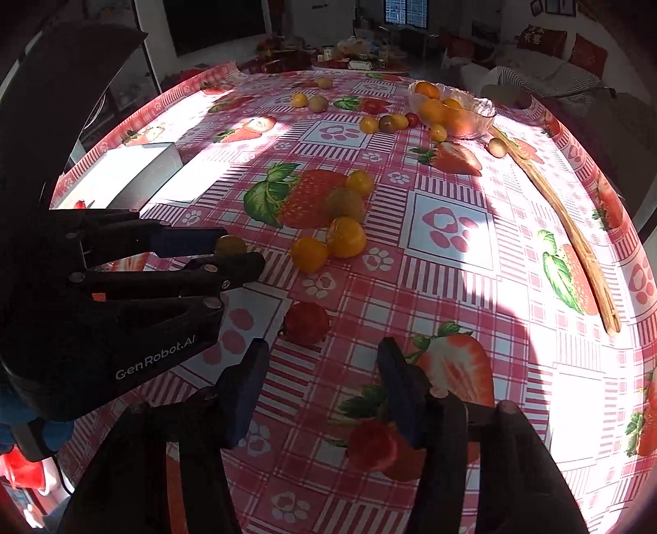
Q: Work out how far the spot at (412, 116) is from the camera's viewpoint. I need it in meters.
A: 0.247 m
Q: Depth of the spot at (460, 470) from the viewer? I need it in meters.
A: 0.041 m
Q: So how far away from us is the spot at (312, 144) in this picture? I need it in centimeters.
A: 23.8 cm
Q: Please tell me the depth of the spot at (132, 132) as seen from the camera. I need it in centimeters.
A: 31.7 cm
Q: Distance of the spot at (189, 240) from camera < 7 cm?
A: no
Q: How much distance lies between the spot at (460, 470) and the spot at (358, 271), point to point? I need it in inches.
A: 4.8 in
